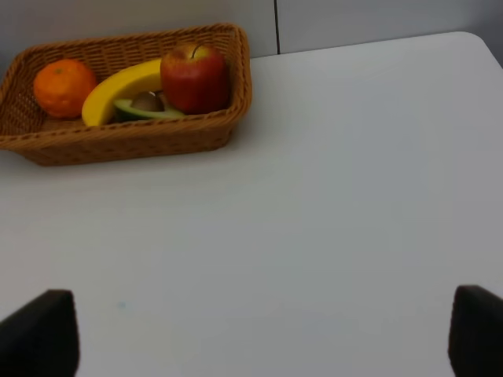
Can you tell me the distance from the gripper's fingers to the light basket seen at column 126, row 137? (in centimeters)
39.9 centimetres
